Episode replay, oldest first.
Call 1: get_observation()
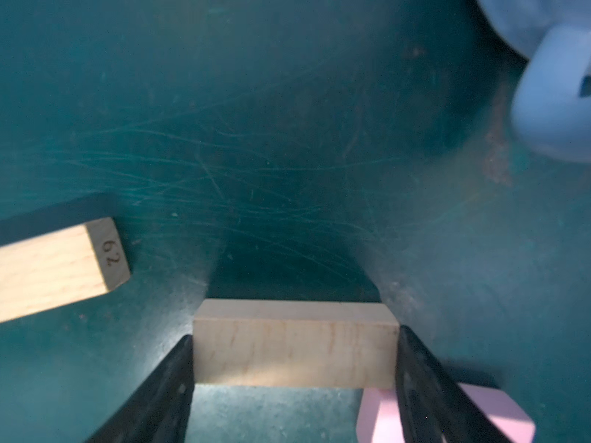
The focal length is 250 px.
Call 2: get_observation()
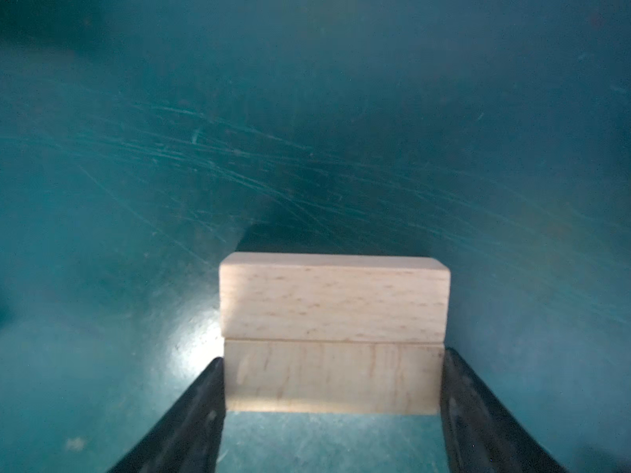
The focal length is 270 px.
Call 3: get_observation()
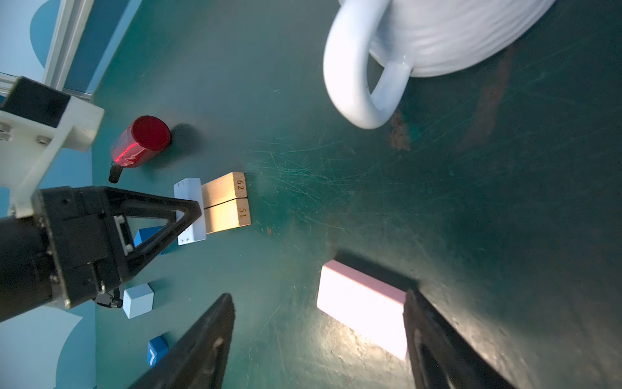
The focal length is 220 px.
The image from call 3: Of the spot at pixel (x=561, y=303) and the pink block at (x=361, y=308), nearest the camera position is the spot at pixel (x=561, y=303).
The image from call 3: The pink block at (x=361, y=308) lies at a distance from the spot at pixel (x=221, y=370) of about 9 cm.
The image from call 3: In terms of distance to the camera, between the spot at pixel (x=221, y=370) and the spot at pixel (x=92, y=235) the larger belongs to the spot at pixel (x=92, y=235).
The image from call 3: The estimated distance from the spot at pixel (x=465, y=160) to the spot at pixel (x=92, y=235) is 23 cm.
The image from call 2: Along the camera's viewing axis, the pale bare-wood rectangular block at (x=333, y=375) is 9 cm out.
